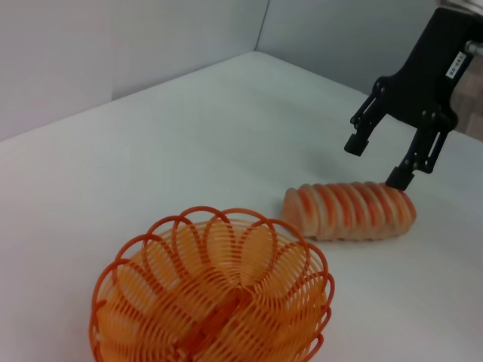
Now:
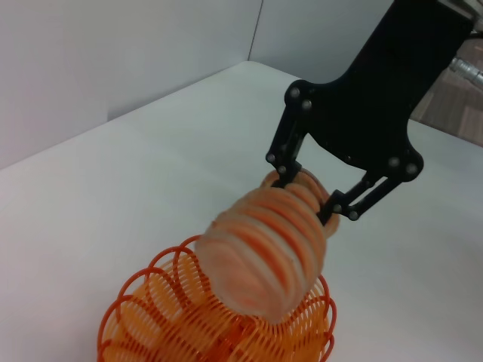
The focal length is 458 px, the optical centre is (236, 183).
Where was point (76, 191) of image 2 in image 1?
[77, 164]
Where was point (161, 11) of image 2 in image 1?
out of view
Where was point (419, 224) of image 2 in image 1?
[421, 215]
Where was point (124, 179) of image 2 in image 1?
[125, 156]
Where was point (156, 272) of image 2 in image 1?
[154, 240]
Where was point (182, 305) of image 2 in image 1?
[179, 275]
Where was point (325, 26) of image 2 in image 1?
[334, 19]
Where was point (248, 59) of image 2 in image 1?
[255, 49]
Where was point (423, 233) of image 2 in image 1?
[425, 223]
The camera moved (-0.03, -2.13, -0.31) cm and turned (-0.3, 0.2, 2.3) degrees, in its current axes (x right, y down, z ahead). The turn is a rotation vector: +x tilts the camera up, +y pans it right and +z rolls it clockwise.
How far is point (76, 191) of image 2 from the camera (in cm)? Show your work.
Match in image 1: (77, 164)
Lens distortion: small
Corrected for the turn = (77, 164) rotated by (0.3, -0.2, -2.3) degrees = (74, 168)
Parallax in y = 168 - 191 = -23 px
Pixels from centre = 168 - 183 = -15 px
Depth = (focal length * move down - pixels from centre * move ahead) / parallax = (458 * (-2.13) - (-15) * (-0.31)) / (-23) = (-975.54 - 4.65) / (-23) = -980.19 / (-23) = 42.6 cm
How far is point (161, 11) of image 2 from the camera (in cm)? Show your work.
Match in image 1: out of view, so can't triangulate
Estimated depth ≈ 53.8 cm
